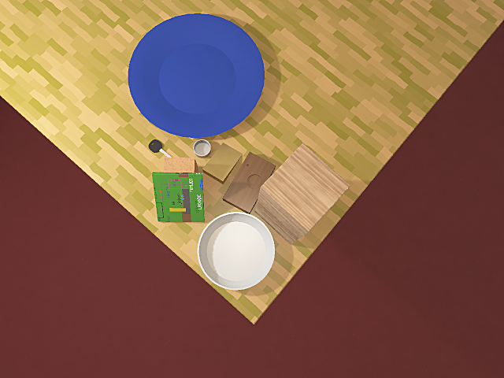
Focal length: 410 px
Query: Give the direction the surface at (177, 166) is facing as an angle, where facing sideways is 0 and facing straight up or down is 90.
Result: 90 deg
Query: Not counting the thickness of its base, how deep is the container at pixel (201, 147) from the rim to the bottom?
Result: 1.4 cm
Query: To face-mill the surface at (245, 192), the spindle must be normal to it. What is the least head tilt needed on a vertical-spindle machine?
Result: 0 deg
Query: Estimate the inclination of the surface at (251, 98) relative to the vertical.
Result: 69 deg
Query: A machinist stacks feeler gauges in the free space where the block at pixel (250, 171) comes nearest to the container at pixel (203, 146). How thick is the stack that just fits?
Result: 6.6 cm
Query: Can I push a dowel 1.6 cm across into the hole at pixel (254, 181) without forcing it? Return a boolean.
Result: true
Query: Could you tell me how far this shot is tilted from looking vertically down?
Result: 13 deg
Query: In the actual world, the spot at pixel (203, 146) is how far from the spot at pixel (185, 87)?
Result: 12.8 cm
